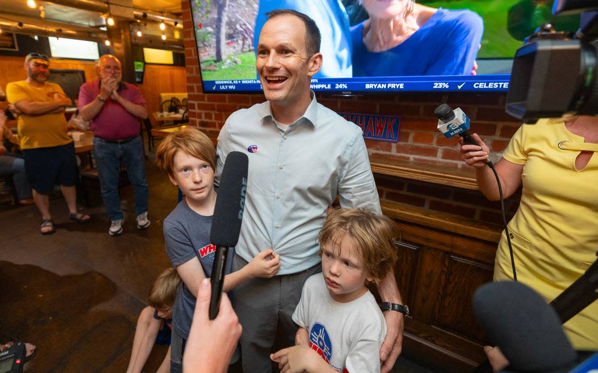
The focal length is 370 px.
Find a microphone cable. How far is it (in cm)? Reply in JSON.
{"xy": [503, 215], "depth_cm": 99.3}
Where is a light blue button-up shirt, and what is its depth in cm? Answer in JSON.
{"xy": [297, 178], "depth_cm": 111.9}
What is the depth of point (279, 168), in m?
1.130
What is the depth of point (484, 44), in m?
1.278
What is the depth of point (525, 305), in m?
0.518
